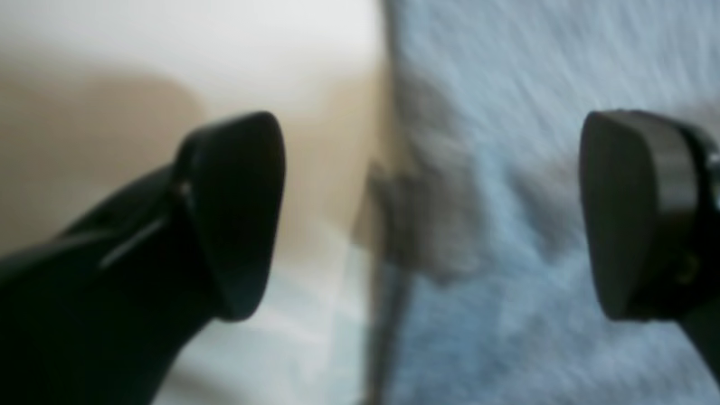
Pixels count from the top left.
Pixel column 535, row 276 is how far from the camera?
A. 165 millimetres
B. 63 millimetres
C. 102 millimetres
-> A. 165 millimetres
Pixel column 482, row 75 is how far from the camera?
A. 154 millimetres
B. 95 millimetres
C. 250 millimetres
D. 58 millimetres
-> A. 154 millimetres
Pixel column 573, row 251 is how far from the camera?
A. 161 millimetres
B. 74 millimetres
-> A. 161 millimetres
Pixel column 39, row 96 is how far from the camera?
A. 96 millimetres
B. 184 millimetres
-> B. 184 millimetres
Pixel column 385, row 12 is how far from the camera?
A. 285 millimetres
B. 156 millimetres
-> B. 156 millimetres
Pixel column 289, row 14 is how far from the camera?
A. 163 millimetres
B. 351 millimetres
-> A. 163 millimetres
